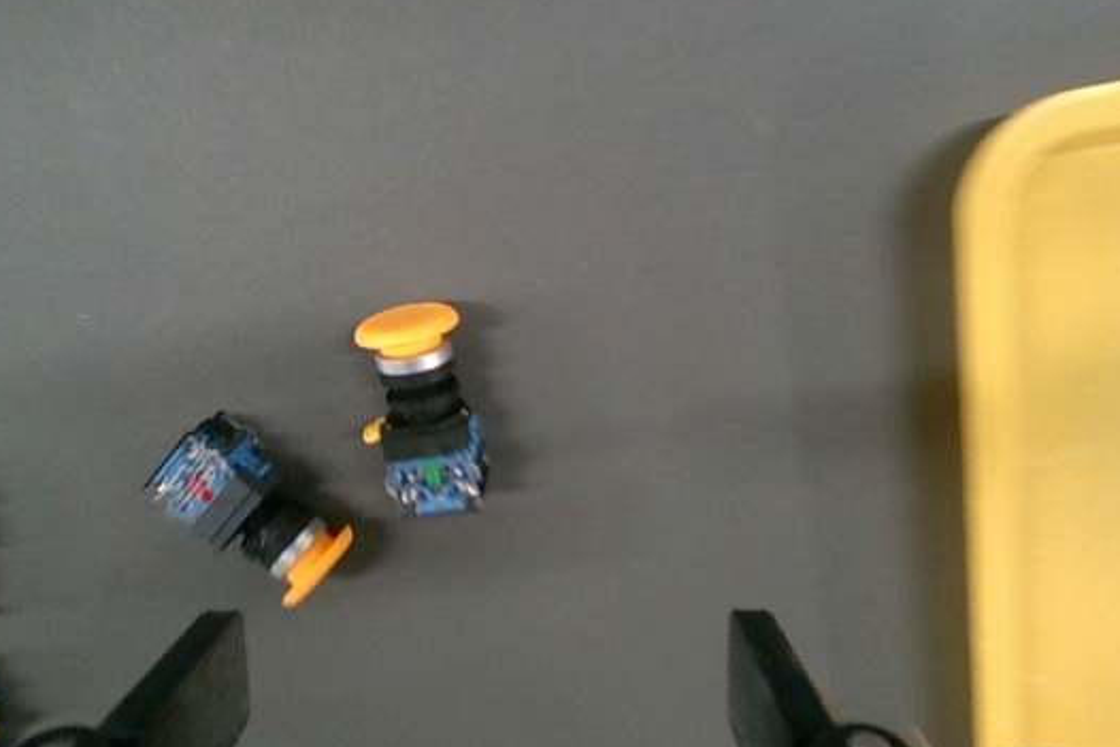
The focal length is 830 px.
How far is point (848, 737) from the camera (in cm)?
10.6
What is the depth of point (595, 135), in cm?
30.0
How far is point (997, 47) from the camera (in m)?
0.280
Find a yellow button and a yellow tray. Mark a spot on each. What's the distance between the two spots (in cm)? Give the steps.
Yellow button: pixel (407, 330), depth ≈ 29.8 cm
Yellow tray: pixel (1080, 196), depth ≈ 28.9 cm
Gap in the image plane ≈ 24.4 cm
Depth gap = 29.8 − 28.9 = 0.9 cm
Distance = √(gap in the image plane² + depth gap²) = √(24.4² + 0.9²) = 24.4 cm
